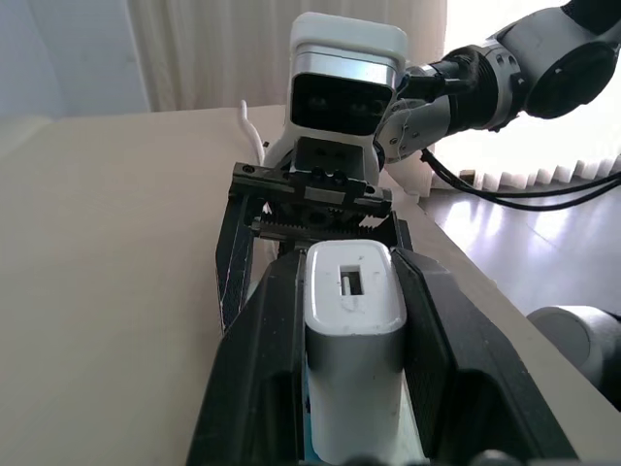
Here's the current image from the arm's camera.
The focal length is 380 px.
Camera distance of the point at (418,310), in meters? 0.074 m
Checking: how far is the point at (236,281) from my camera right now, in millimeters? 147 mm
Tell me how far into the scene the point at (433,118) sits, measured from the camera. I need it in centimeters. 28.5 cm
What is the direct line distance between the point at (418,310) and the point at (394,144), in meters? 0.232 m
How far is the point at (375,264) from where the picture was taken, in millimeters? 92 mm
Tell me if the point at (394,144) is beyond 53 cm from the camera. No
